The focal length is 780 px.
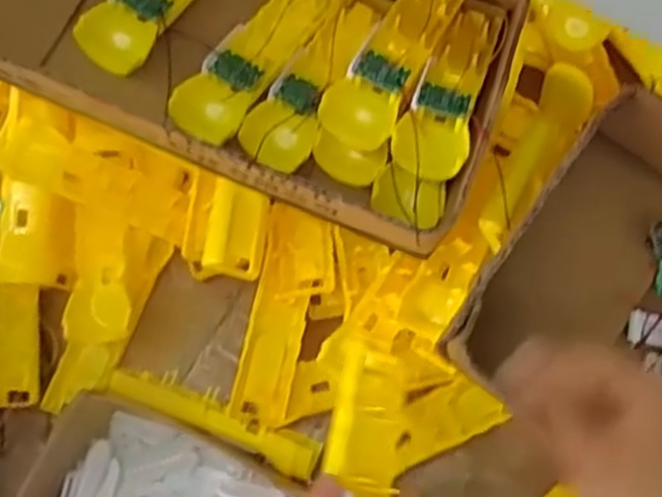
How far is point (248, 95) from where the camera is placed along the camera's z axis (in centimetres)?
55.4

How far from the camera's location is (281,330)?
597 millimetres

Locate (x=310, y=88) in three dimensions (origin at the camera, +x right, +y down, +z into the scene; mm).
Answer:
(-15, -116, 561)

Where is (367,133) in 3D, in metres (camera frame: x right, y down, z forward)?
(0.025, -0.080, 0.539)

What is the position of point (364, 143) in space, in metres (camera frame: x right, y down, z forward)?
(0.023, -0.073, 0.540)

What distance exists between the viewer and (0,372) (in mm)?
612

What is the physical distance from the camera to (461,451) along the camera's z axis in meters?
0.599

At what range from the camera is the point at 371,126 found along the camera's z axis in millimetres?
539

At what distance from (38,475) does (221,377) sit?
14.7 cm

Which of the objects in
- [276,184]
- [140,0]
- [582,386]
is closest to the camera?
[582,386]

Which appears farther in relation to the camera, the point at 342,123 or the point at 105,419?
the point at 105,419

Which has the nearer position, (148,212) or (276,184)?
(276,184)

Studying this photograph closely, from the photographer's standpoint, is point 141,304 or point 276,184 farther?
point 141,304

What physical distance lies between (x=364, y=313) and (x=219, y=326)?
12.6 cm

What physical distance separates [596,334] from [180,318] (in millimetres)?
322

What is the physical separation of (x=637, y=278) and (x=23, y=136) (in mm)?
455

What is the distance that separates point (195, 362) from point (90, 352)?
0.267ft

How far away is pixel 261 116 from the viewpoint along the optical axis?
0.554 metres

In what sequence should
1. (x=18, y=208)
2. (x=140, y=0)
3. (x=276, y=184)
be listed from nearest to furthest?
(x=276, y=184) → (x=140, y=0) → (x=18, y=208)

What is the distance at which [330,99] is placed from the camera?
52.7cm

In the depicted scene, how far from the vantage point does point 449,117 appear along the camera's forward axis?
0.536 metres

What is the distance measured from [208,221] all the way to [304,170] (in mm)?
79

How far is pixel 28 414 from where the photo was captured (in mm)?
635
